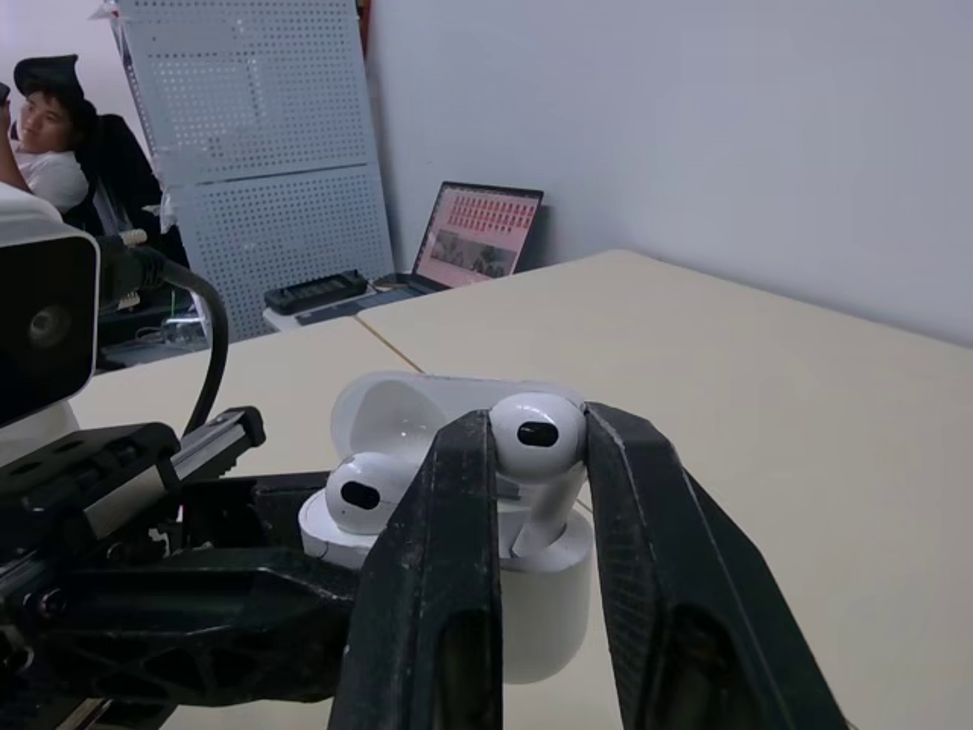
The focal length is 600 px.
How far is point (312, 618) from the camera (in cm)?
8.9
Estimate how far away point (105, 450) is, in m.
0.12
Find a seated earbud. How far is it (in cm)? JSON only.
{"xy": [367, 487], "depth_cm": 10.5}
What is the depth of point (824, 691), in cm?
5.4
